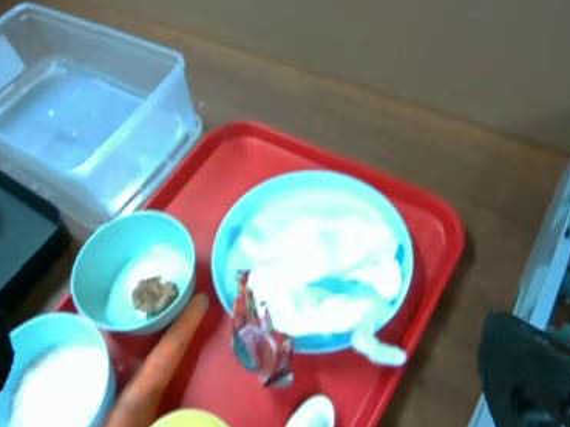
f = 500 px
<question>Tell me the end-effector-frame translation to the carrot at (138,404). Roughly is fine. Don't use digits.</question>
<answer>three inches to the left / eleven inches down / eight inches forward</answer>
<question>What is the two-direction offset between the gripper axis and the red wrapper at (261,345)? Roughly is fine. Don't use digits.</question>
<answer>one inch to the right / ten inches down</answer>
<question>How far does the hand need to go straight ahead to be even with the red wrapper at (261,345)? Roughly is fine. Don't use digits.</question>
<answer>nine inches</answer>
